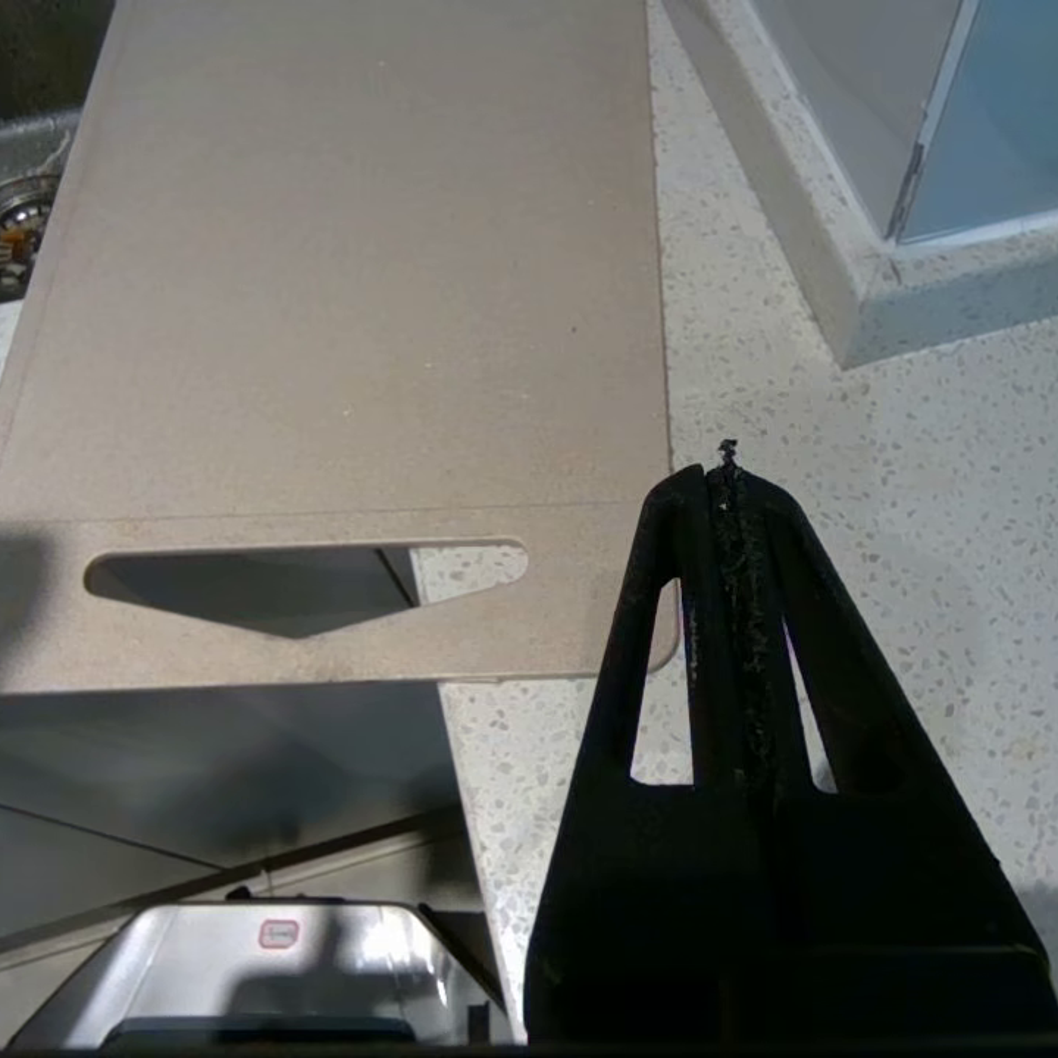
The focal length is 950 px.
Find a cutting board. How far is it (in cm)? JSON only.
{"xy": [340, 343], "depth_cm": 37.7}
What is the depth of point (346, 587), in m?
0.347
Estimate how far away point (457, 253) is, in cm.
39.4
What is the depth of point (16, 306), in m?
0.389
